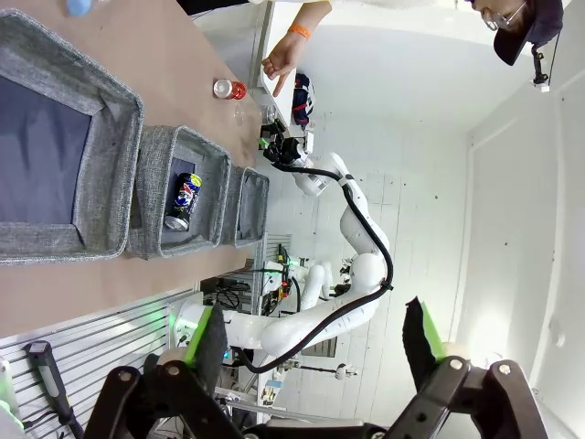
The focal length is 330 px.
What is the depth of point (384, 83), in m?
2.71
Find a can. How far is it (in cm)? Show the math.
Location: (177, 219)
Edge pixels: (174, 229), (191, 173)
Span in pixels = sqrt((191 - 174)**2 + (229 - 173)**2) = 59 px
Actual span ~ 12.0 cm
Distance = focal length * actual span / span in pixels = 330 * 12.0 / 59 = 67.1 cm
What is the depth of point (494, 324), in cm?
241.9
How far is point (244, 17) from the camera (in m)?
1.86
